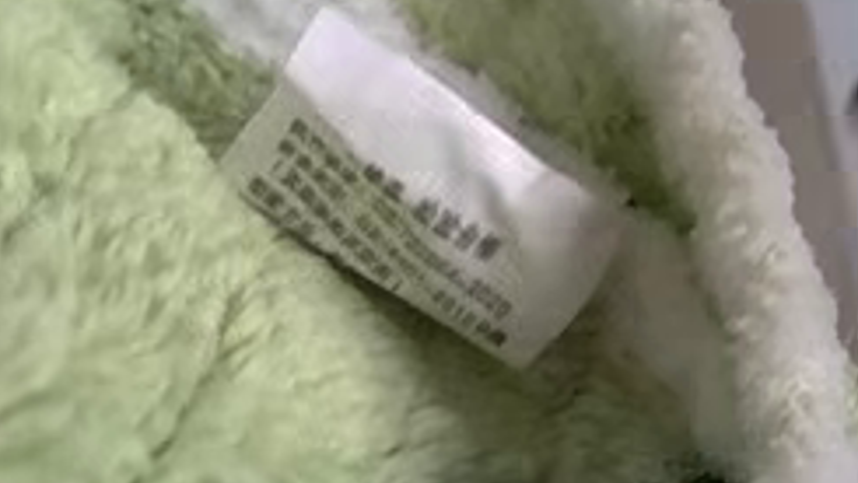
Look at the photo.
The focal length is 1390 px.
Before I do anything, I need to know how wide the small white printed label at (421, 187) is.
I'd put it at 0.5 inches.
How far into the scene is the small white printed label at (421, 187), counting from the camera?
Somewhere near 3.6 inches.
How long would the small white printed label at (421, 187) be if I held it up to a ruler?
My estimate is 1.0 inches.
